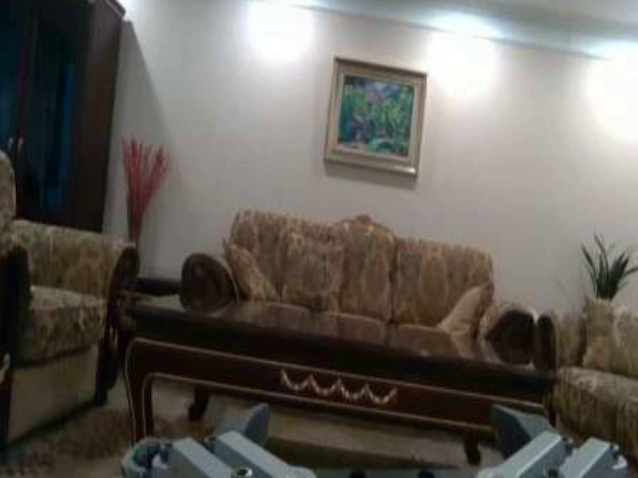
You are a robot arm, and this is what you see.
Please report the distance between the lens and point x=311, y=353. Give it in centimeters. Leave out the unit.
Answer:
178
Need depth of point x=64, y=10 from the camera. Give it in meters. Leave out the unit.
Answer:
3.67
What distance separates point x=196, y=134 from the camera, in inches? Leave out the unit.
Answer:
156
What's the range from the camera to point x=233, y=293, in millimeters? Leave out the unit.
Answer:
3012
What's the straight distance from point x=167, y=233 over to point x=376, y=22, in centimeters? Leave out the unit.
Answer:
218
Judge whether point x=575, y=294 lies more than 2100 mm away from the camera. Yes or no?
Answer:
yes
